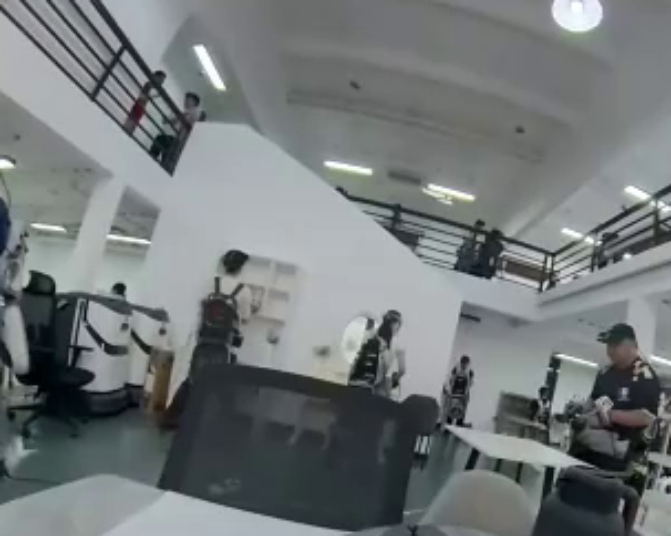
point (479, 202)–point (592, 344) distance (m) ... 4.39
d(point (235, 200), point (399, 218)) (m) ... 2.76
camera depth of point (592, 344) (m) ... 4.87
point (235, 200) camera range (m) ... 4.14
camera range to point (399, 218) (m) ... 5.76
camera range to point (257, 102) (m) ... 6.31
